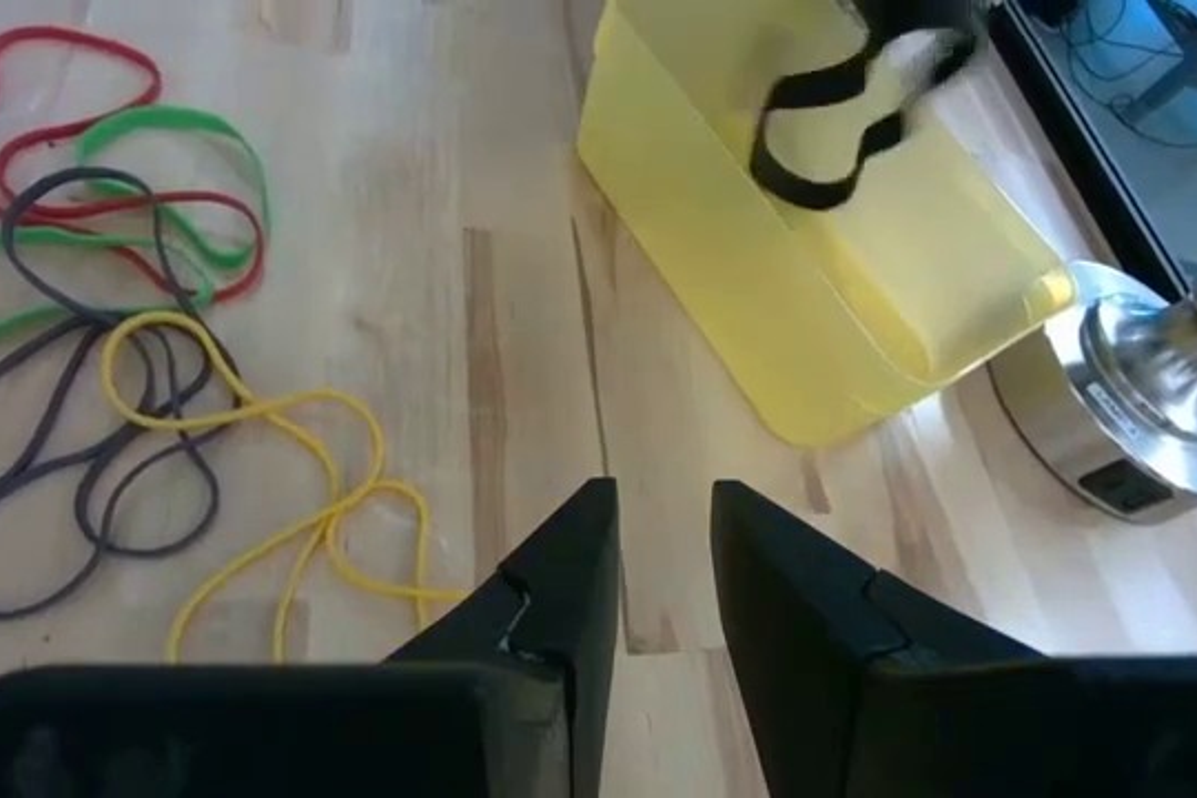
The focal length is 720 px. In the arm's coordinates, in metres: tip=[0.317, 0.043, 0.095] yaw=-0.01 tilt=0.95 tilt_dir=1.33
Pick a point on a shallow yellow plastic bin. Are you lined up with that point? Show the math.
Shallow yellow plastic bin: at (934, 291)
Where the gripper would land, going straight down: (527, 664)
Error right in the picture ~ 0.171 m
Error up in the picture ~ 0.167 m
Picture right, in the arm's axes = (cos(yaw), sin(yaw)) = (cos(-0.01), sin(-0.01)) = (1.000, -0.010)
Picture up, in the arm's axes = (-sin(yaw), cos(yaw)) = (0.010, 1.000)
Move = error right * picture right + error up * picture up = 0.171 * (1.000, -0.010) + 0.167 * (0.010, 1.000) = (0.173, 0.165) m
New position = tip + move = (0.317, 0.043) + (0.173, 0.165) = (0.490, 0.208) m
Distance to move = sqrt(0.173**2 + 0.165**2) = 0.239 m
Lined up (within 0.02 m)? 0.239 >= 0.02, so no
